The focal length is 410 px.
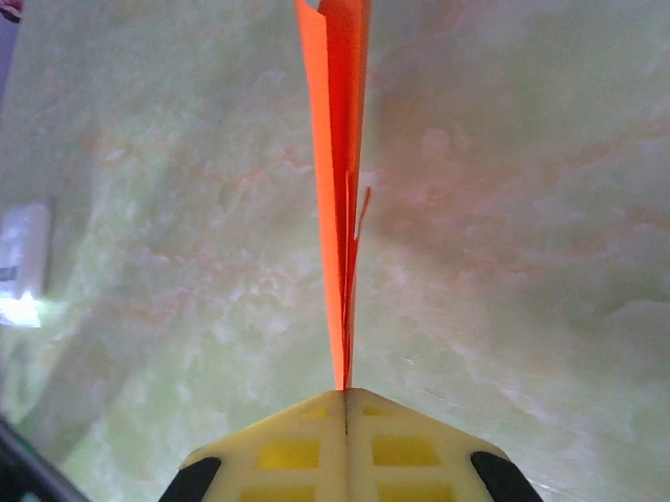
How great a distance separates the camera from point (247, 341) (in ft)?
0.80

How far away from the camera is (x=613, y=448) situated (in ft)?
0.48

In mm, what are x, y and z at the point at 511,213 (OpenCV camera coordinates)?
(75, -16, 175)

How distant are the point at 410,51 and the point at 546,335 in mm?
153

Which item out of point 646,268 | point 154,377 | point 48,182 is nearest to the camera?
point 646,268

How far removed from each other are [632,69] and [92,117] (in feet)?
1.39

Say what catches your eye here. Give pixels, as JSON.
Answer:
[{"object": "plane", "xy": [337, 157]}]

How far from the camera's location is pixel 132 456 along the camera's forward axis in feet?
0.94

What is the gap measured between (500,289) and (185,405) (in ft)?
0.69

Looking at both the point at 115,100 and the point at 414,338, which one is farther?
the point at 115,100

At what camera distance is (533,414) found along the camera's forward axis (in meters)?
0.16

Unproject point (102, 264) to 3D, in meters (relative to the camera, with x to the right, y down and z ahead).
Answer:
(-0.199, 0.010, 0.342)

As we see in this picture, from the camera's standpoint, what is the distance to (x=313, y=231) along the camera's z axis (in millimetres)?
229

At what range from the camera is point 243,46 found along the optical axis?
28.3 cm

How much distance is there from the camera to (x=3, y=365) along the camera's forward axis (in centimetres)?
41.8

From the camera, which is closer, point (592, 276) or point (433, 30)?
point (592, 276)

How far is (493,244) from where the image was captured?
0.18 metres

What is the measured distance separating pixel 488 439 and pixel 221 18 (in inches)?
12.65
